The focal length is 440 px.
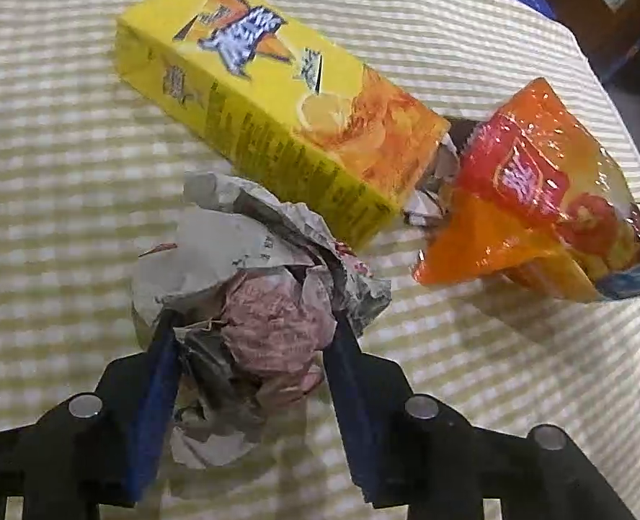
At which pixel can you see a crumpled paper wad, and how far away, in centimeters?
(255, 277), 10.1 centimeters

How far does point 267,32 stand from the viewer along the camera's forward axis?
0.154 meters

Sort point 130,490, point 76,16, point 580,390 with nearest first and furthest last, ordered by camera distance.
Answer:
point 130,490 → point 76,16 → point 580,390

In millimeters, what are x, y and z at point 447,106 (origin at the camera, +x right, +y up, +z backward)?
(76, 86, -239)

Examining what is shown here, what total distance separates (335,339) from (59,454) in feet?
0.216

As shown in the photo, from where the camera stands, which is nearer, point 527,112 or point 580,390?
point 527,112

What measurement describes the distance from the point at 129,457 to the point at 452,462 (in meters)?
0.056

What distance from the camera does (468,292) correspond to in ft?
0.644

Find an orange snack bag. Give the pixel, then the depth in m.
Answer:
(534, 191), 0.167 m

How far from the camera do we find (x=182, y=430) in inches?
3.92

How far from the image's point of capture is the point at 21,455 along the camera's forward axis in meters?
0.058

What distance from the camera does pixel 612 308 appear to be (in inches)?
9.55

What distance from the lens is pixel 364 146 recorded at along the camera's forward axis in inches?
5.87

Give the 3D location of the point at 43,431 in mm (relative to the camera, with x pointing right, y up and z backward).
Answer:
(-48, -33, -64)

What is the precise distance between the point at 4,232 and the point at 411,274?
16.2cm

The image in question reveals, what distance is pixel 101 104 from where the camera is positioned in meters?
0.159

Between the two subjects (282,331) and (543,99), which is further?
(543,99)

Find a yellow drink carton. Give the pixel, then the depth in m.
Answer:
(274, 98), 0.144 m

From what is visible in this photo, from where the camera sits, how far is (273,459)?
0.141 m

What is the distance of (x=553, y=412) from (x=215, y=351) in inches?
7.24
